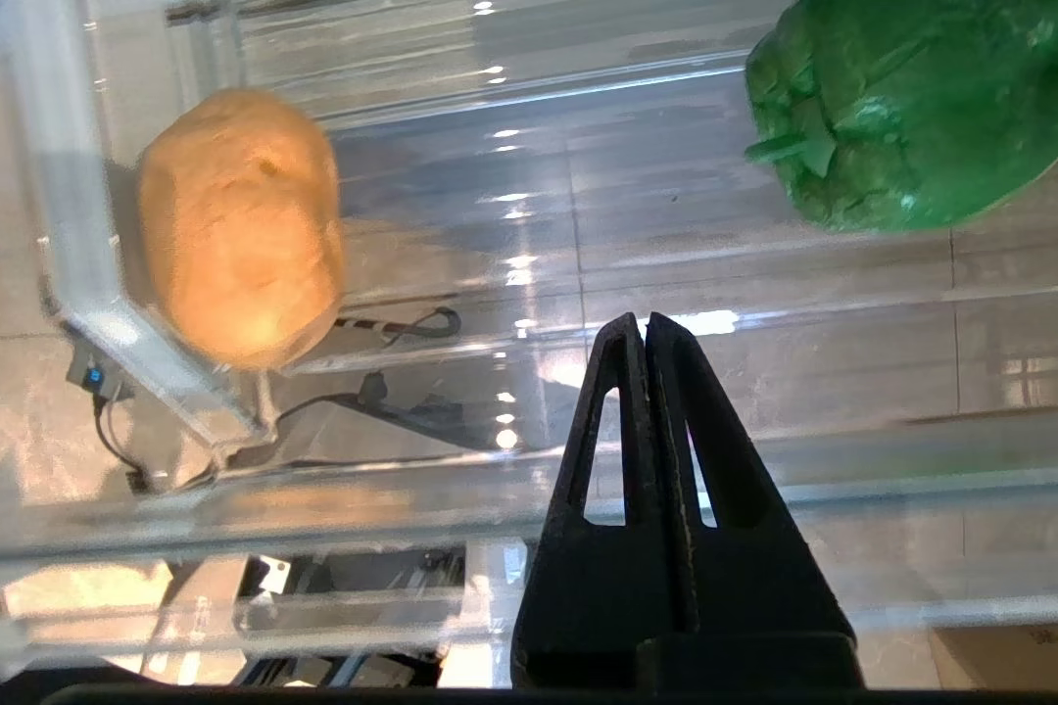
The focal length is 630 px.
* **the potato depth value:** 196 mm
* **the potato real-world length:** 91 mm
